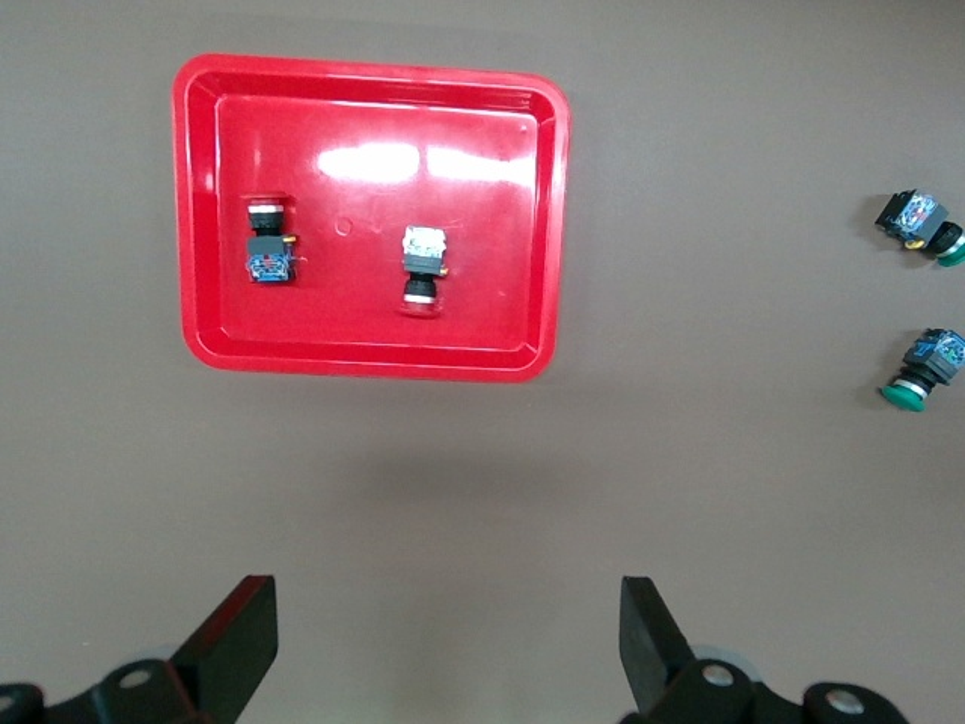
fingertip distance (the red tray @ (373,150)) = 0.447 m.
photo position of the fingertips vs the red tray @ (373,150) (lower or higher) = Lower.
